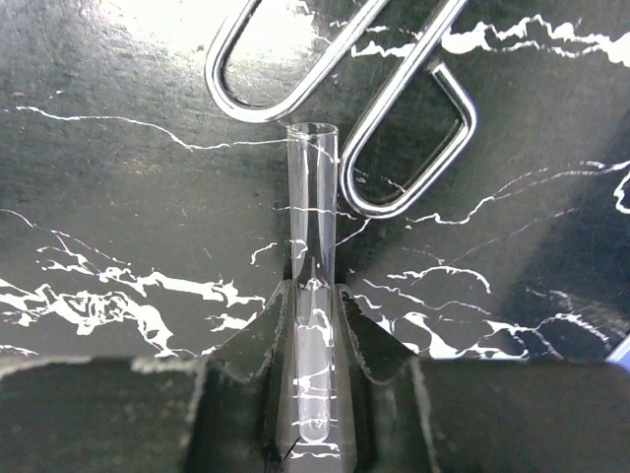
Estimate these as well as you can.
Q1. whats closer to the camera the spot at pixel 105,247 or the spot at pixel 308,160
Answer in a sentence.
A1. That would be the spot at pixel 308,160.

Q2. whats closer to the camera the spot at pixel 343,33 or the spot at pixel 375,211
Answer in a sentence.
A2. That would be the spot at pixel 343,33.

Q3. whats closer to the camera the spot at pixel 131,142 or the spot at pixel 554,348
Answer in a sentence.
A3. That would be the spot at pixel 131,142.

Q4. what depth is the spot at pixel 438,104 at
(in inches) Tell me briefly.
A4. Estimated at 4.5 inches.

Q5. From the spot at pixel 554,348, how far is the spot at pixel 105,247? (in inches) Answer in a sentence.
A5. It comes to 7.3 inches.

